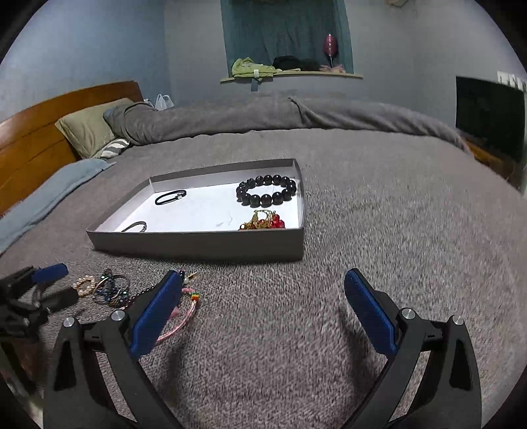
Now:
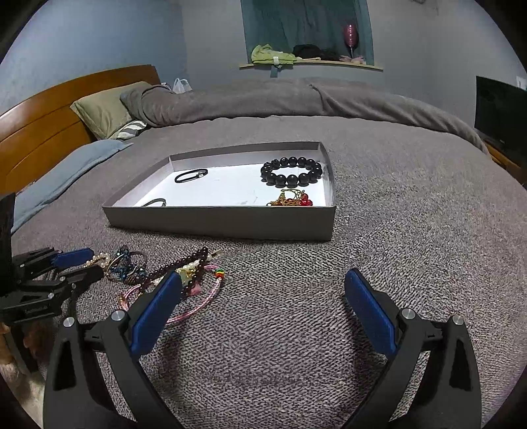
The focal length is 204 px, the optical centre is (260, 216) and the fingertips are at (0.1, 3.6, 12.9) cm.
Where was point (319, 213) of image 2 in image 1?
[288, 235]
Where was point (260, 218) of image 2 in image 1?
[233, 241]
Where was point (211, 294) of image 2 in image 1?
[187, 316]
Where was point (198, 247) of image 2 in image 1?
[176, 270]
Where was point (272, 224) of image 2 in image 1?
[244, 246]
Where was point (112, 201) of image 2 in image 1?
[95, 225]
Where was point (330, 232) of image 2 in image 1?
[301, 252]
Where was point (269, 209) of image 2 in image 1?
[240, 233]
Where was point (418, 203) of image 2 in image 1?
[393, 214]
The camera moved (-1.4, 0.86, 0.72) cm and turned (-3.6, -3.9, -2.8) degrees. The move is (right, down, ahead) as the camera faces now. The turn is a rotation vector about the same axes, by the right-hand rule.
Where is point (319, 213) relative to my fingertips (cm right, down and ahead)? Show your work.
Match in image 1: (288, 235)
Lens distortion: too large to triangulate
Depth ≈ 15.7 cm
Right of the camera ≈ 4.7 cm
Down from the camera ≈ -0.2 cm
From the fingertips = (right, down, depth) - fingertips = (4.7, -0.2, 15.7) - (0.1, 3.6, 12.9) = (4.6, -3.8, 2.8) cm
Between the fingers? no
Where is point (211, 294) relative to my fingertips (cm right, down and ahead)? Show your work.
Match in image 1: (187, 316)
Lens distortion: too large to triangulate
Depth ≈ 12.9 cm
Right of the camera ≈ -3.4 cm
Down from the camera ≈ 5.3 cm
From the fingertips = (right, down, depth) - fingertips = (-3.4, 5.3, 12.9) - (0.1, 3.6, 12.9) = (-3.5, 1.7, 0.0) cm
Between the fingers? maybe
